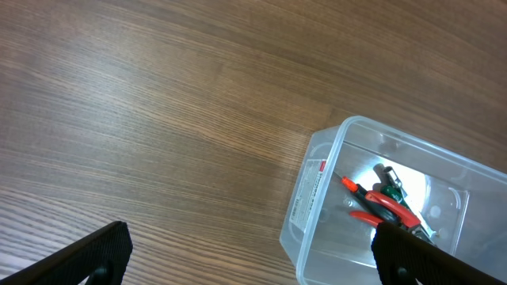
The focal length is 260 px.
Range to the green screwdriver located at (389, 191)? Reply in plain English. From the lens, the green screwdriver located at (389, 191) is about 36.6 centimetres away.
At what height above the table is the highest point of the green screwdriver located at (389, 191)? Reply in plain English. Measured up from the table, the highest point of the green screwdriver located at (389, 191) is at 2.0 centimetres.
